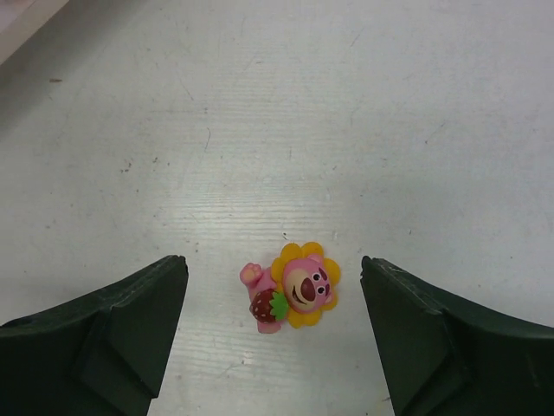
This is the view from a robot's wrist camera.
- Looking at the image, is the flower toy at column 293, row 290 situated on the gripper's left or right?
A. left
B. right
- B. right
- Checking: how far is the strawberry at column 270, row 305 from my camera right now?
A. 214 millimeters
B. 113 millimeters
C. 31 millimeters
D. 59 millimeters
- A. 214 millimeters
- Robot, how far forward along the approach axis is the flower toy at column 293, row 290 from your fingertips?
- 18 millimeters.
